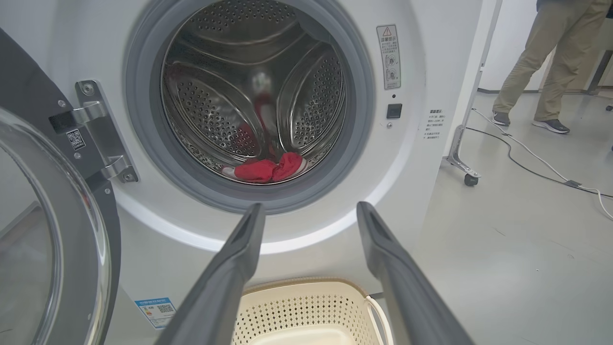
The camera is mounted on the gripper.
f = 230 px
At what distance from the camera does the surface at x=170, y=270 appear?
around 39.6 centimetres
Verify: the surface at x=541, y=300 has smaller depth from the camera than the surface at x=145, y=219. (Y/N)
N
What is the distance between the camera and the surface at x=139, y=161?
around 30.2 centimetres
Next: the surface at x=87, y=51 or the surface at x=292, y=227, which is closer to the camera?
the surface at x=87, y=51
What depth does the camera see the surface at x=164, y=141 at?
around 30.0 centimetres
